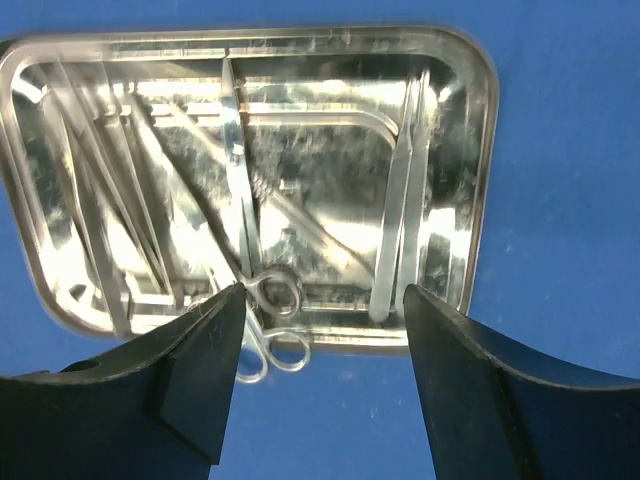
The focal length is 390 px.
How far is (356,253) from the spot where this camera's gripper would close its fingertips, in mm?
64

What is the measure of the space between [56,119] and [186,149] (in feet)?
0.225

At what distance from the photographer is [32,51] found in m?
0.183

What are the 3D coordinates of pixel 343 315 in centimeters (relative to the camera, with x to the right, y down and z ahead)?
(0.9, 3.9, 22.3)

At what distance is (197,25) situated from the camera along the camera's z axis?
0.579 feet

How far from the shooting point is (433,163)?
0.618 ft

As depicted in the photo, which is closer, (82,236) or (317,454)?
(82,236)

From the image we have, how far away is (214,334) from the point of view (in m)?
0.109

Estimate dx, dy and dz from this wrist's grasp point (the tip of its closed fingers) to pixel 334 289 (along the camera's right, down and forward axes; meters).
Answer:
(0.005, 0.006, 0.069)

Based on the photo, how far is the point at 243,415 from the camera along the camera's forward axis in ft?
0.862

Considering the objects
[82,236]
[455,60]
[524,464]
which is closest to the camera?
[524,464]

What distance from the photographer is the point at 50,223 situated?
21.9 centimetres

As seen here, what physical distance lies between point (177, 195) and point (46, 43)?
0.294 feet

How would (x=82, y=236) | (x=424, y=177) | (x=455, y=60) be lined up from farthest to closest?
(x=82, y=236) → (x=424, y=177) → (x=455, y=60)

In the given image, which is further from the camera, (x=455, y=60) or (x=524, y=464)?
(x=455, y=60)

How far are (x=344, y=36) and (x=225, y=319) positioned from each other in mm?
130

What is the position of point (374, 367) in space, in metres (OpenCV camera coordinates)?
(0.028, 0.072, 0.233)

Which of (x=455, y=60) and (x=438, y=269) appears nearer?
(x=455, y=60)

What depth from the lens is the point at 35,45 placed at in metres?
0.182

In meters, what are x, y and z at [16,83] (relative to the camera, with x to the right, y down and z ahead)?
(-0.153, -0.080, 0.190)

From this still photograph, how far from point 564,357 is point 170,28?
265 millimetres

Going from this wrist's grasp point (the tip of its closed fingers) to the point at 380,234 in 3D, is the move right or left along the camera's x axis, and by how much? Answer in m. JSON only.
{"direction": "right", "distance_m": 0.029}

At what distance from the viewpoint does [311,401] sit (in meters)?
0.250

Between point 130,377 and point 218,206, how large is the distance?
0.496 ft

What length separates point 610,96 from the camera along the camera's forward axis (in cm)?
17.0

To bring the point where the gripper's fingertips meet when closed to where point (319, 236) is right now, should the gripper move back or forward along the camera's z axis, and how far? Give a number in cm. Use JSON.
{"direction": "forward", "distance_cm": 5.9}

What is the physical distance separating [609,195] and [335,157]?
0.433 feet
